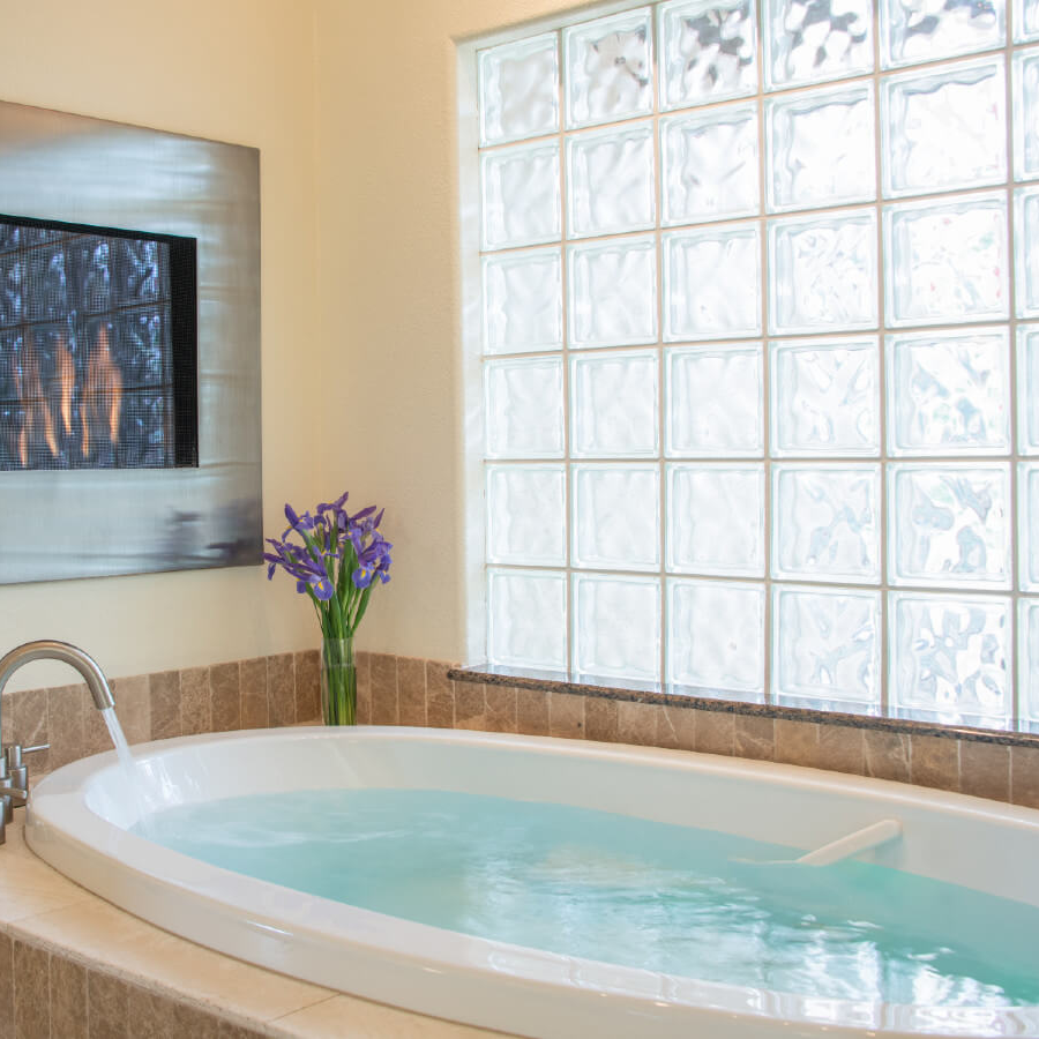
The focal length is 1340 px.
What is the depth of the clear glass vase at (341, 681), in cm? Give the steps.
Edge pixels: (339, 638), (338, 725)
Real size ≈ 19.2 cm
Size in pixels = √((339 - 338)² + (725 - 638)²) = 87 px
Depth = focal length × real size / size in pixels = 1340 × 19.2 / 87 = 295.7 cm
